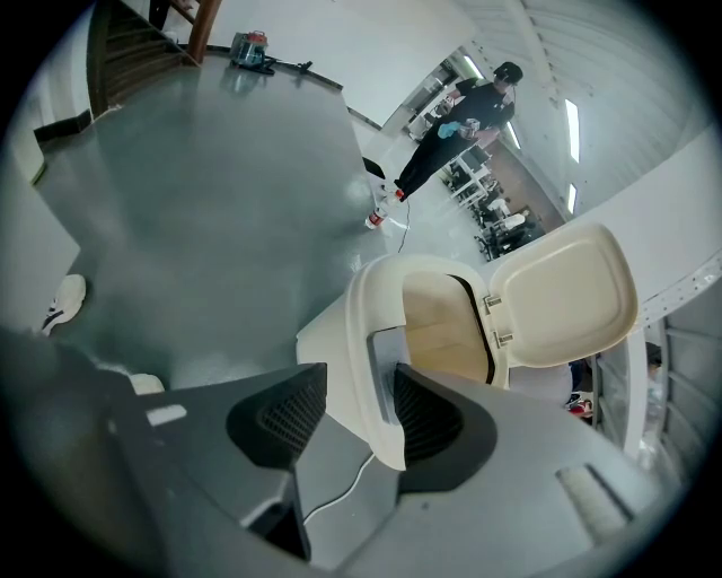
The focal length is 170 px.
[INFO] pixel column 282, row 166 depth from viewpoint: 65.8 centimetres
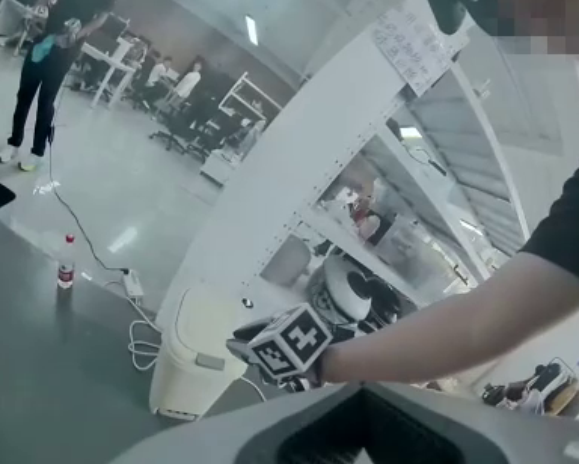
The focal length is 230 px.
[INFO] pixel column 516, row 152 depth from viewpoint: 147.3 centimetres
